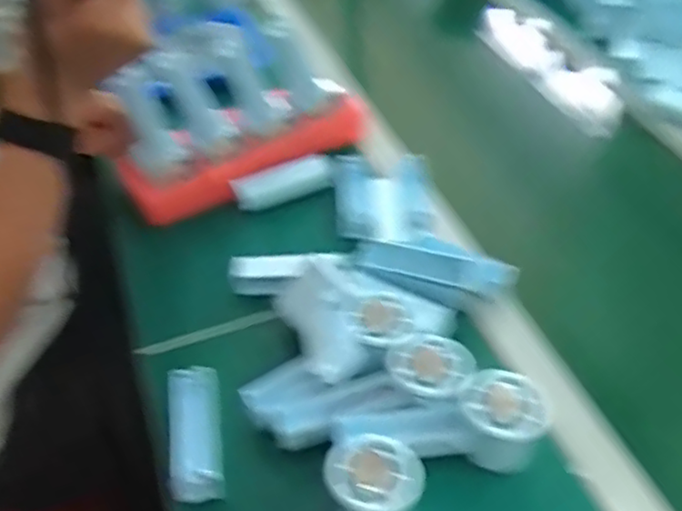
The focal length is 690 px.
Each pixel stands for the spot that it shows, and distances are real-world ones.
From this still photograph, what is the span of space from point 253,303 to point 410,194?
0.641ft

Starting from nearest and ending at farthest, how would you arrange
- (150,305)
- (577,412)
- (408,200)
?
(408,200) → (150,305) → (577,412)

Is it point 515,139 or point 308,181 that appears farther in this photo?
point 515,139

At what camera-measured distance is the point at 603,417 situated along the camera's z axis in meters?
1.06

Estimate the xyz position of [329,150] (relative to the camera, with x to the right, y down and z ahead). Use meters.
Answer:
(-0.013, -0.122, 0.799)

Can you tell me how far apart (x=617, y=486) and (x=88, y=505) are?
688 millimetres

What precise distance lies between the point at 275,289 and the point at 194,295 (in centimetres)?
19.7

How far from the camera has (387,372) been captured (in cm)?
53.9

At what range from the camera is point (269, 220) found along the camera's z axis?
0.76 meters

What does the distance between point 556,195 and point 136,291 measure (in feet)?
2.65

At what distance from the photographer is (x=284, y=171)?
0.75m

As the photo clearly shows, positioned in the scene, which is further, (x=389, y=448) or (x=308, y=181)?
(x=308, y=181)

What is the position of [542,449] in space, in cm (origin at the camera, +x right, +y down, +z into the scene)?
(15.3, 14.8, 52.3)

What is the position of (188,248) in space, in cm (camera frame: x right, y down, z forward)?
(-17.1, -0.8, 77.3)

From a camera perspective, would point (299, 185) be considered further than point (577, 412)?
No

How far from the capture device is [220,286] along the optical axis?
818 millimetres

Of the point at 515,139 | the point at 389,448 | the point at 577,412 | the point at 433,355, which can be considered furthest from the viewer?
the point at 515,139

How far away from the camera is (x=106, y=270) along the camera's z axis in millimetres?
775

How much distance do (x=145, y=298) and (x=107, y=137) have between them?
0.624ft

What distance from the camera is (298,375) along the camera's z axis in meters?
0.55

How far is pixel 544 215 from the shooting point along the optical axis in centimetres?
130.2

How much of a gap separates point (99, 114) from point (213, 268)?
0.21 m

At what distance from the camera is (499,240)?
1369 millimetres
